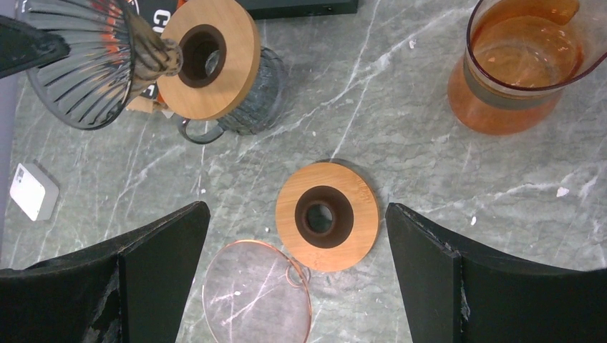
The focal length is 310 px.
<question>How much greater is the camera distance to the spot at pixel (394, 52) than to the spot at pixel (532, 248)?
A. 5.3 centimetres
B. 1.7 centimetres
C. 3.0 centimetres</question>
<answer>A. 5.3 centimetres</answer>
<question>Tell me how far into the scene the spot at pixel (421, 197) sits, measured from the camera.
A. 31.4 centimetres
B. 19.6 centimetres</question>
<answer>A. 31.4 centimetres</answer>
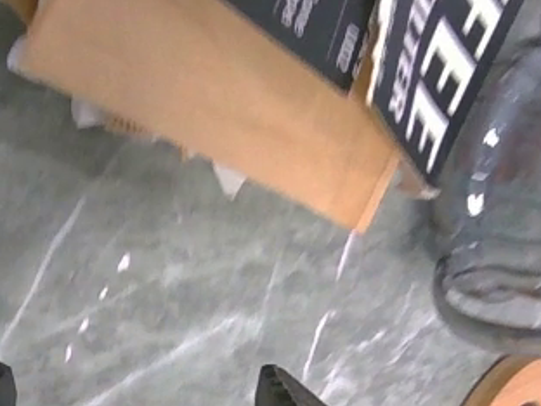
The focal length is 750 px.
<question>How much greater is the camera distance to the spot at pixel (455, 63) than to the spot at pixel (123, 40)?
A. 3.2 centimetres
B. 10.4 centimetres
C. 4.7 centimetres
D. 7.0 centimetres</question>
<answer>D. 7.0 centimetres</answer>
<question>Tell me how far into the scene the spot at pixel (139, 290) sits, measured from the camera.
A. 13.4 centimetres
B. 21.8 centimetres
C. 35.3 centimetres
D. 8.3 centimetres</question>
<answer>B. 21.8 centimetres</answer>
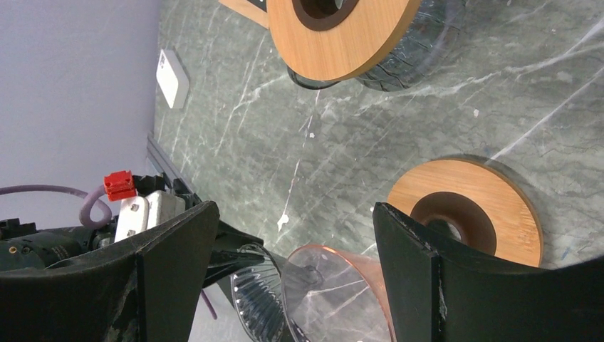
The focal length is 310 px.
<question>How much greater is the camera distance to the spot at pixel (80, 95) than to the spot at pixel (76, 239)?
A. 37.4 centimetres
B. 4.6 centimetres
C. 18.6 centimetres
D. 9.3 centimetres</question>
<answer>A. 37.4 centimetres</answer>
<question>Tell me how far into the scene the spot at pixel (516, 226) sits, measured from the camera.
A. 21.1 centimetres
B. 14.4 centimetres</question>
<answer>A. 21.1 centimetres</answer>
